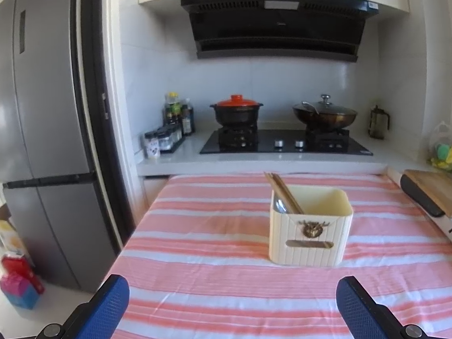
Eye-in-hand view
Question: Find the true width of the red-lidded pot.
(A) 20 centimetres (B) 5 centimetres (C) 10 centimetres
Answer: A

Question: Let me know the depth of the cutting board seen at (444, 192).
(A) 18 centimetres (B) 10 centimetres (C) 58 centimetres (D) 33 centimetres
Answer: C

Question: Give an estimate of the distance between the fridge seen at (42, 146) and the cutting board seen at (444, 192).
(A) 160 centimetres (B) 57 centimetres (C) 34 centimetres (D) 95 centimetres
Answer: A

